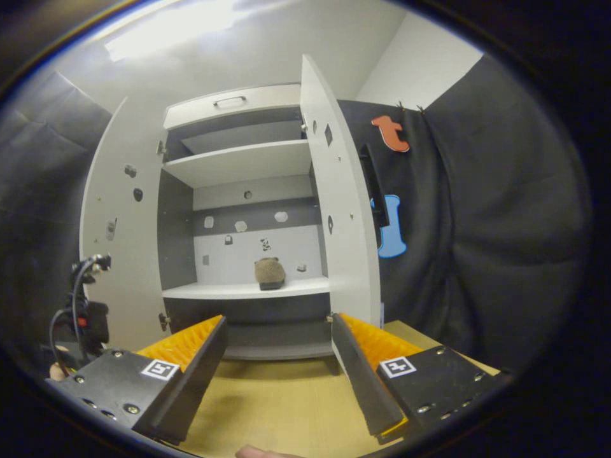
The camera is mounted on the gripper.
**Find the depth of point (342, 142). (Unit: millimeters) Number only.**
258

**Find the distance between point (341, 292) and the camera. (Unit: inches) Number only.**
13.9

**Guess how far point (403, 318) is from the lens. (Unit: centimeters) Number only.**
86.9

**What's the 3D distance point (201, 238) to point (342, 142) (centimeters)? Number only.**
70.3

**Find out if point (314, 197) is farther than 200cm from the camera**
nope

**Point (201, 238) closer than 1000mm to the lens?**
yep

